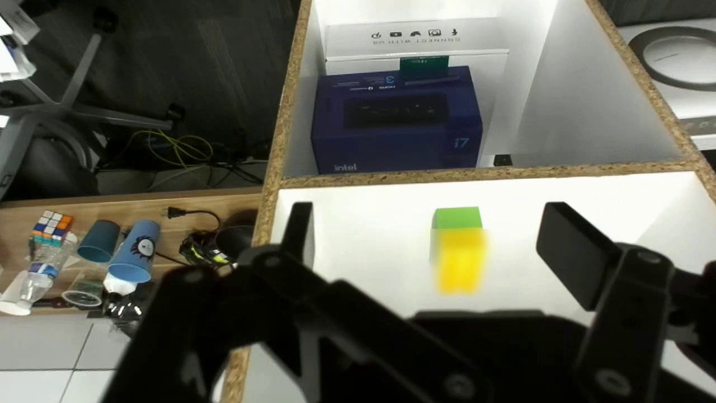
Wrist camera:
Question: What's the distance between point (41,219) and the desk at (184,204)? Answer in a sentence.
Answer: That's roughly 337 millimetres.

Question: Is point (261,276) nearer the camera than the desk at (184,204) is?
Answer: yes

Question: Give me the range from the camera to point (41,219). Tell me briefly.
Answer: Somewhere near 947 millimetres.

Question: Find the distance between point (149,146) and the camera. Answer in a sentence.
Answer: It's roughly 1664 millimetres from the lens.

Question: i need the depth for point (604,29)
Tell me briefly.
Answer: About 316 millimetres.

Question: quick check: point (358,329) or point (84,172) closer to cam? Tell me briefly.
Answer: Point (358,329).

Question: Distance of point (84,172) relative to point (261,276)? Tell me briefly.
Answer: Around 1342 millimetres.

